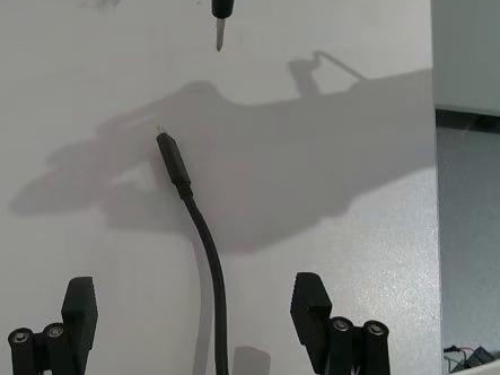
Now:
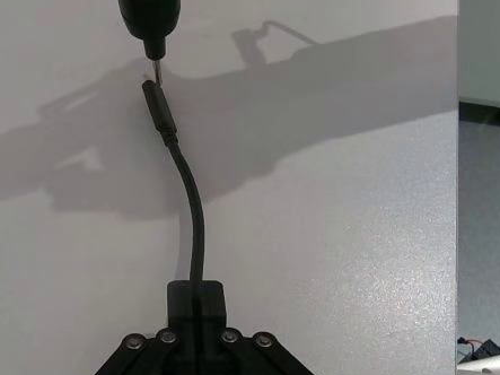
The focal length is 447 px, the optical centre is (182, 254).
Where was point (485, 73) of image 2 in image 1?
[465, 82]
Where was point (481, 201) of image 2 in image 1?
[466, 207]
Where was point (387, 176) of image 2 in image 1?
[373, 230]
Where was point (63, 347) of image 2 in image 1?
out of view
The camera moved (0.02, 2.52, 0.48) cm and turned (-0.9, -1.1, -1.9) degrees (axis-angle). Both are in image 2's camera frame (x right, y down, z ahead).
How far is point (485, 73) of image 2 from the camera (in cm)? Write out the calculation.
Match in image 1: (465, 82)
Lens distortion: small
Without the rotation = (465, 82) rotated by (0.9, 1.1, 1.9) degrees = (485, 81)
Disparity in y = 81 - 73 = 8 px, too small to triangulate
Depth: about 142.6 cm
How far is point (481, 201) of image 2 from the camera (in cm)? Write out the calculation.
Match in image 1: (466, 207)
Lens distortion: small
Without the rotation = (466, 207) rotated by (0.9, 1.1, 1.9) degrees = (480, 209)
Disparity in y = 209 - 201 = 8 px, too small to triangulate
Depth: about 149.8 cm
